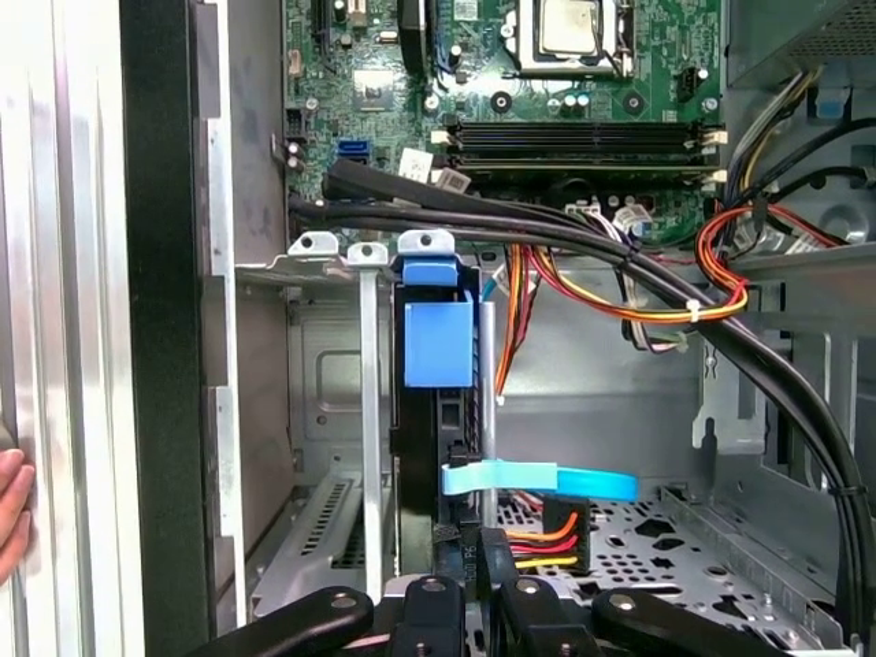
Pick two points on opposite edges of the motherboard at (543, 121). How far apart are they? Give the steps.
True size ≈ 24.1 cm
Edge pixels: (286, 121), (719, 121)
Size in the image = 719 - 286 = 433 px
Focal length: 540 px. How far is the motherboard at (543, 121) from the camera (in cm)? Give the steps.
Depth = focal length · true size / size in the image = 540 · 24.1 / 433 = 30.1 cm
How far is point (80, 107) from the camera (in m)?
0.313
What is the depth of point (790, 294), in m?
0.249
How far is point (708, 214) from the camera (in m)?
0.304
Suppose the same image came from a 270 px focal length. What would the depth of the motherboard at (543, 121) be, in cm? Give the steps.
Depth = focal length · true size / size in the image = 270 · 24.1 / 433 = 15.0 cm
